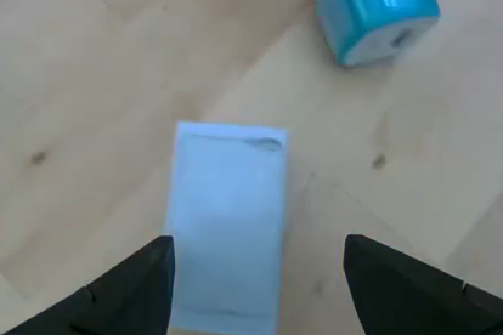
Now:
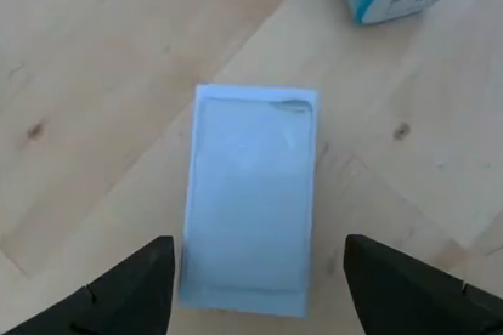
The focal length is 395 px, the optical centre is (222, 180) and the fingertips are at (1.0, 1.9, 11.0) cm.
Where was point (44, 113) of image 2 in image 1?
[46, 141]
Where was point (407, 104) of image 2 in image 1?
[384, 137]
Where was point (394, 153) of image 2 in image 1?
[373, 180]
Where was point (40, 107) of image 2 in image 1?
[43, 135]
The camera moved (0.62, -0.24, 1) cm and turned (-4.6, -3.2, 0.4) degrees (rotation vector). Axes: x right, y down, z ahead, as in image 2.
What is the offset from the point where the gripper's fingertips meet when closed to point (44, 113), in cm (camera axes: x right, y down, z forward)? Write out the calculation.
Match in image 1: (46, 141)
Lens distortion: small
Corrected for the turn = (46, 141) rotated by (4.6, 3.2, -0.4) degrees = (70, 111)
Shift in x = 70 - 44 = 26 px
Pixels from centre = 70 - 222 = -152 px
Depth = (focal length · move right - pixels from centre · move ahead) / shift = (395 · 0.62 - (-152) · 1) / 26 = (244.9 - (-152)) / 26 = 396.9 / 26 = 15.3 cm
Right of the camera = (x - centre x) · depth / focal length = (44 - 222) · 15.3 / 395 = -6.9 cm
Down from the camera = (y - centre y) · depth / focal length = (113 - 180) · 15.3 / 395 = -2.6 cm
Offset = (right, down, depth) - fingertips = (-6.9, -2.6, 15.3) - (1.0, 1.9, 11.0) = (-7.9, -4.5, 4.3) cm
Between the fingers? no
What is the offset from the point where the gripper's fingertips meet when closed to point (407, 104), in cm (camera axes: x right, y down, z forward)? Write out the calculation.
Match in image 1: (384, 137)
Lens distortion: small
Corrected for the turn = (384, 137) rotated by (4.6, 3.2, -0.4) degrees = (412, 102)
Shift in x = 412 - 407 = 5 px, too small to triangulate
Depth ≈ 13.8 cm
Right of the camera = (x - centre x) · depth / focal length = (407 - 222) · 13.8 / 395 = 6.5 cm
Down from the camera = (y - centre y) · depth / focal length = (104 - 180) · 13.8 / 395 = -2.7 cm
Offset = (right, down, depth) - fingertips = (6.5, -2.7, 13.8) - (1.0, 1.9, 11.0) = (5.5, -4.6, 2.8) cm
Between the fingers? no
